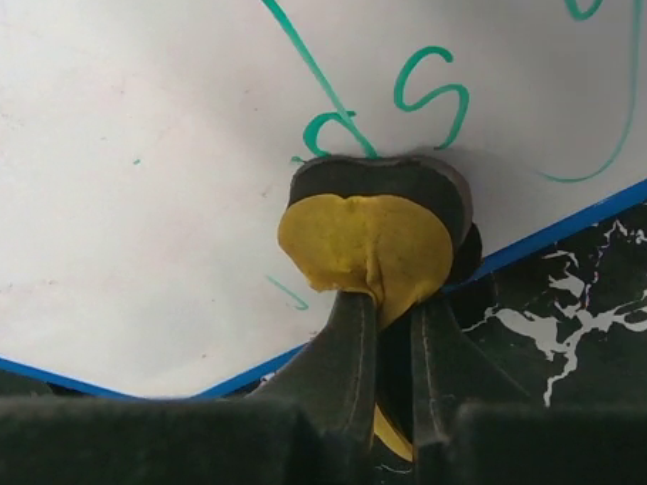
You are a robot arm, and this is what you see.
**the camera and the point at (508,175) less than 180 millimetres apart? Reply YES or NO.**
YES

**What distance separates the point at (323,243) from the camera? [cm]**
About 11.5 centimetres

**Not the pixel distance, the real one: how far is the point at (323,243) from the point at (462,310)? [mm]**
About 68 millimetres

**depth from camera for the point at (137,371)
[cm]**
About 20.3 centimetres

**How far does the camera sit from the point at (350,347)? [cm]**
About 10.0 centimetres

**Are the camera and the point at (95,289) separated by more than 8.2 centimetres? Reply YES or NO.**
YES

